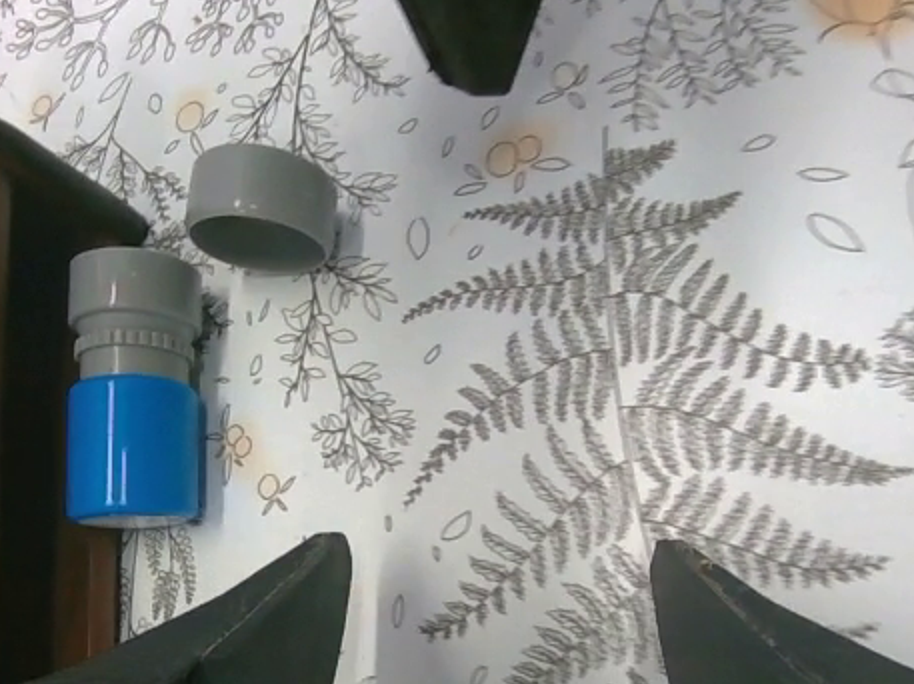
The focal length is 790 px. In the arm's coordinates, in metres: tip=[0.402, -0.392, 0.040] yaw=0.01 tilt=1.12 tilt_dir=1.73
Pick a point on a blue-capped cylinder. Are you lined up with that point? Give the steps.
Blue-capped cylinder: at (137, 413)
Spot straight below the gripper: (522, 561)
Offset right in the image: about -0.082 m
Offset up in the image: about 0.032 m
Image right, in the arm's axes = (cos(yaw), sin(yaw)) = (cos(0.01), sin(0.01)) = (1.000, 0.010)
Image up, in the arm's axes = (-sin(yaw), cos(yaw)) = (-0.010, 1.000)
Move = offset right * image right + offset up * image up = -0.082 * (1.000, 0.010) + 0.032 * (-0.010, 1.000) = (-0.082, 0.031) m
Goal = tip + move = (0.402, -0.392) + (-0.082, 0.031) = (0.320, -0.361) m
Length of the move = sqrt((-0.082)^2 + 0.031^2) = 0.088 m
Lined up (within 0.02 m)? 0.088 >= 0.02, so no
